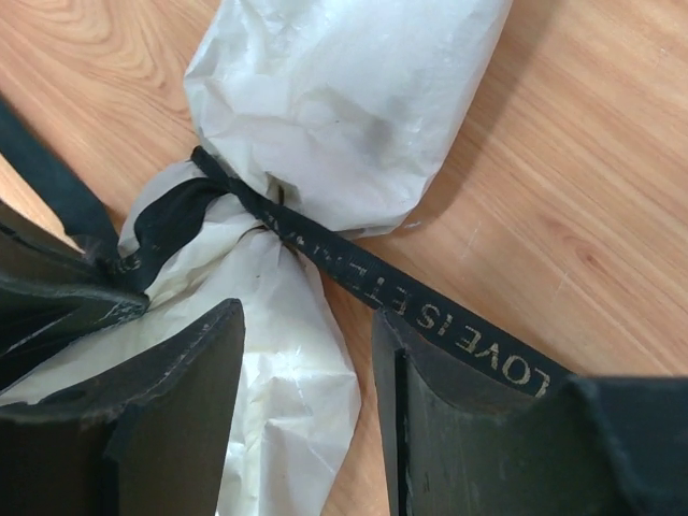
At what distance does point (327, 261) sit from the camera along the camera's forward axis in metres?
0.16

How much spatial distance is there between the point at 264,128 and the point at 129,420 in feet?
0.39

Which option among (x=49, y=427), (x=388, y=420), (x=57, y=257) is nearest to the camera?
(x=49, y=427)

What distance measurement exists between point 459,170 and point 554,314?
6.4 centimetres

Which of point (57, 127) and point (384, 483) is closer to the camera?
point (384, 483)

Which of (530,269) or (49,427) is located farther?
(530,269)

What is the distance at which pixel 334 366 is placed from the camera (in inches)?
6.83

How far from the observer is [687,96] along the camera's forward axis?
0.16 metres

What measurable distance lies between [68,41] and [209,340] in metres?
0.22

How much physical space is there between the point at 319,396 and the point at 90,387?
0.11m

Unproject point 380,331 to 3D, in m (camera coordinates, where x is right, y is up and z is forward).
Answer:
(0.009, -0.019, 0.122)

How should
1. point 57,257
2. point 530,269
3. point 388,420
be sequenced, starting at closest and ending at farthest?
point 388,420
point 57,257
point 530,269

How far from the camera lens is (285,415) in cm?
17.1

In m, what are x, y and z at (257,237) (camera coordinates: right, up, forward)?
(-0.031, 0.007, 0.163)

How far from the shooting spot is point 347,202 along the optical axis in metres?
0.15

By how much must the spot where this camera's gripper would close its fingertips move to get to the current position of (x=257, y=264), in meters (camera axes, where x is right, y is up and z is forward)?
(-0.018, 0.015, 0.014)

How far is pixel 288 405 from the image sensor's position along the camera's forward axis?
172 mm

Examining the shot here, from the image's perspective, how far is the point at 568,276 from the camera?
0.558 feet

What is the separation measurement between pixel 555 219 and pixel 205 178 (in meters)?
0.13

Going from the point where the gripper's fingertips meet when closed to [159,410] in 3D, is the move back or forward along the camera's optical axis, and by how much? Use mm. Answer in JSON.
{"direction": "back", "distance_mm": 74}

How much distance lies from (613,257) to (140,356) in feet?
0.51

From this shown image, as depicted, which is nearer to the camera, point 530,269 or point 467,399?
point 467,399

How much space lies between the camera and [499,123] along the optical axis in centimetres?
17.5

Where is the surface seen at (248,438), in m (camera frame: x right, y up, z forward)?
(-0.036, -0.067, 0.171)

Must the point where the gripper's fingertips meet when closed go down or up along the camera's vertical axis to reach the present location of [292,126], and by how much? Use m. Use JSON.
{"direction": "up", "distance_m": 0.063}

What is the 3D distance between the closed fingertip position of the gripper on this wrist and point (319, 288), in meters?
0.03

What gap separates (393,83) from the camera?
0.15 meters
